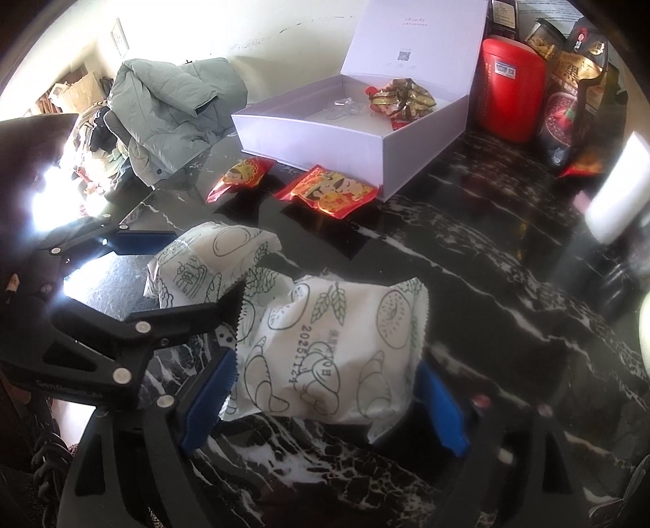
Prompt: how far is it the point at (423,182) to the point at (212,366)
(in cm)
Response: Approx. 21.8 cm

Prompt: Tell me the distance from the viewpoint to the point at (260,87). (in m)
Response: Approx. 0.687 m

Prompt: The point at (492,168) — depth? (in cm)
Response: Approx. 20.7 cm

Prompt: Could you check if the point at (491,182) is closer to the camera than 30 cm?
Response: Yes

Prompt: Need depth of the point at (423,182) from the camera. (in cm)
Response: Approx. 20.4 cm

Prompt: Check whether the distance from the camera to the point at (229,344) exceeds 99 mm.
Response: Yes

